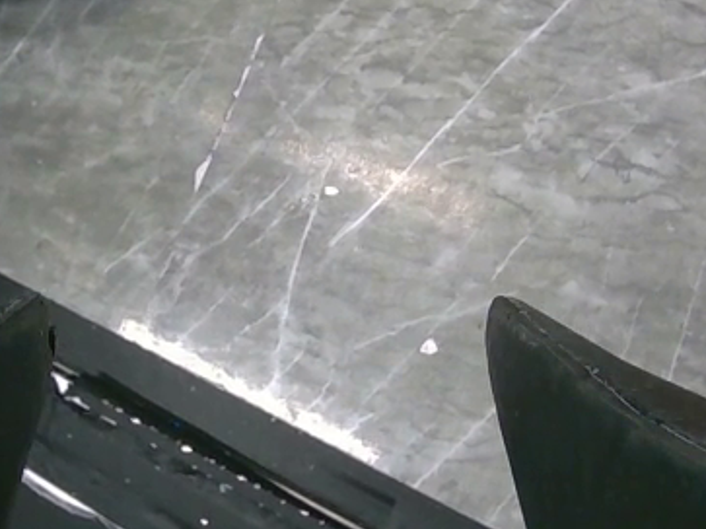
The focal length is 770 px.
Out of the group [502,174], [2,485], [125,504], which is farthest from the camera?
[125,504]

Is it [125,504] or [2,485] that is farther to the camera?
[125,504]

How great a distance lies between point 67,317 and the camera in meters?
0.492

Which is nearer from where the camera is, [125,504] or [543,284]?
[543,284]

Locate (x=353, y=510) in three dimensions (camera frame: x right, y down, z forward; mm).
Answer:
(-1, 135, 428)

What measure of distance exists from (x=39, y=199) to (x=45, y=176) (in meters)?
0.017

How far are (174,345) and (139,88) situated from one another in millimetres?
174

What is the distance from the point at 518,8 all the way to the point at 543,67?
3.9 cm

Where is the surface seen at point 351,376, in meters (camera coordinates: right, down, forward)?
(-0.002, 0.062, 0.434)

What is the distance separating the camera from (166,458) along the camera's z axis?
0.457 m

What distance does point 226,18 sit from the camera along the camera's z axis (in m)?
0.487

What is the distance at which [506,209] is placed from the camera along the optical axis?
0.423 meters

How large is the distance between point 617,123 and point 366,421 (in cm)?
21.0

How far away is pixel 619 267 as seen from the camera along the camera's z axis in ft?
1.325

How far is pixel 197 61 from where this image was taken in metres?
0.488

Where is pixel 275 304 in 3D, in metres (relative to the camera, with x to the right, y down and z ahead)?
(-0.047, 0.023, 0.451)

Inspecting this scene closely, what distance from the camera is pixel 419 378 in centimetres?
42.4

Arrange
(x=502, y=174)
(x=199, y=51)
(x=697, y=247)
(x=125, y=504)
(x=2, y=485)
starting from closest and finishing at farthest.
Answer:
(x=2, y=485), (x=697, y=247), (x=502, y=174), (x=125, y=504), (x=199, y=51)

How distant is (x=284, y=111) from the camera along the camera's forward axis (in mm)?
466

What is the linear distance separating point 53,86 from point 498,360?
465 mm

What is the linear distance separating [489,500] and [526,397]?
0.298 metres

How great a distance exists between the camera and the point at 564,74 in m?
0.424
